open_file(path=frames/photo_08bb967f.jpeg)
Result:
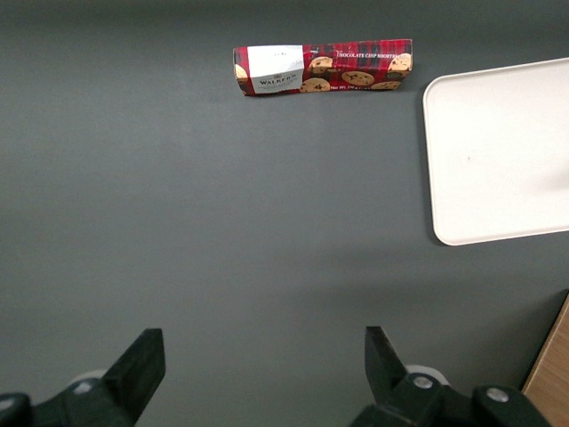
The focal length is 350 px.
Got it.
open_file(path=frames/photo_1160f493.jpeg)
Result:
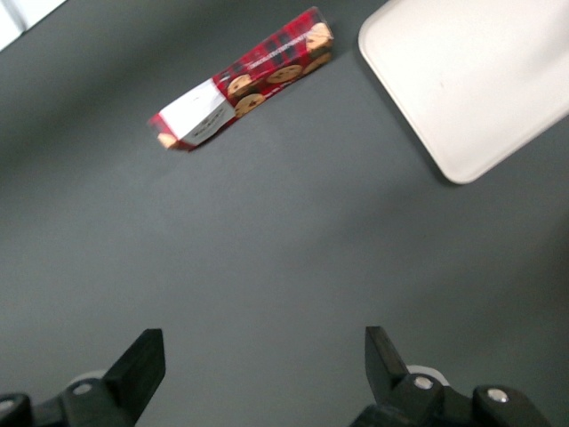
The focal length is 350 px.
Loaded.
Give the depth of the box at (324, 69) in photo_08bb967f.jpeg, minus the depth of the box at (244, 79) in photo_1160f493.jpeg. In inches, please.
3.0 inches
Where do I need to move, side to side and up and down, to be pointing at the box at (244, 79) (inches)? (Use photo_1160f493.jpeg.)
left 1.4 inches; up 6.7 inches
